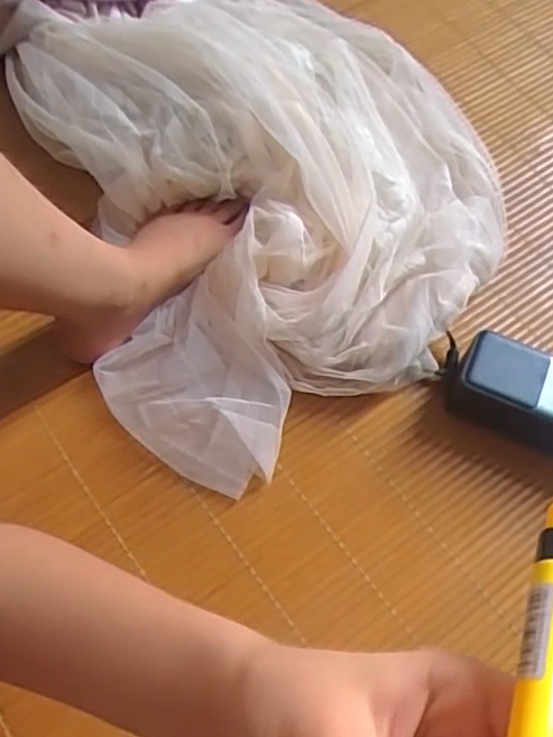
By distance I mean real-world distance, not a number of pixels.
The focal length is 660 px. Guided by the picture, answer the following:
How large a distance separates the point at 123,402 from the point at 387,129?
34.2 centimetres

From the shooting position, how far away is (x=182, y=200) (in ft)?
1.891

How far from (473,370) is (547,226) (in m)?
0.222

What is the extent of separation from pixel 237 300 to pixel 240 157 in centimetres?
13.2

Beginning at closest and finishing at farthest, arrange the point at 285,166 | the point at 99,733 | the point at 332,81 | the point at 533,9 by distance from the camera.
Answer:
the point at 99,733
the point at 285,166
the point at 332,81
the point at 533,9

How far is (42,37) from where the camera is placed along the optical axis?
627 millimetres

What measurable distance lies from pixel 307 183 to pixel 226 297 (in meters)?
0.115

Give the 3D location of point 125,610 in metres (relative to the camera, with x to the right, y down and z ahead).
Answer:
(-0.052, 0.083, 0.221)

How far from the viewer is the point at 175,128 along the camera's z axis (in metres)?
0.547

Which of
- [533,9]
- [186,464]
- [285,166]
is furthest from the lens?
[533,9]

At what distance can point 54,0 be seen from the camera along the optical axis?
0.662m

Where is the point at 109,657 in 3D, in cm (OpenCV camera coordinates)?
(-5.5, 9.6, 21.4)

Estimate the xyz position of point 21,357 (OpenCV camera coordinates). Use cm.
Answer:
(-19.9, -0.8, 52.6)

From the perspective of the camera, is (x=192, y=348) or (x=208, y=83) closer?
(x=192, y=348)

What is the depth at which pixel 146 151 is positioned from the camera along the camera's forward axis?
565mm

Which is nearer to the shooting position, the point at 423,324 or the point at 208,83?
the point at 423,324

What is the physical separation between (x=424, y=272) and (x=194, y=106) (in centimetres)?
22.6

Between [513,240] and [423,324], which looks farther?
[513,240]

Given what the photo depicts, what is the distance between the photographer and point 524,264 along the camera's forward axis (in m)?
0.579

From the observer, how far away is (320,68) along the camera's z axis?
60.1 cm

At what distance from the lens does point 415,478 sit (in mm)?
483

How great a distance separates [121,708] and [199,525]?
25.3 cm

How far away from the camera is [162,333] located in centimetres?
51.6
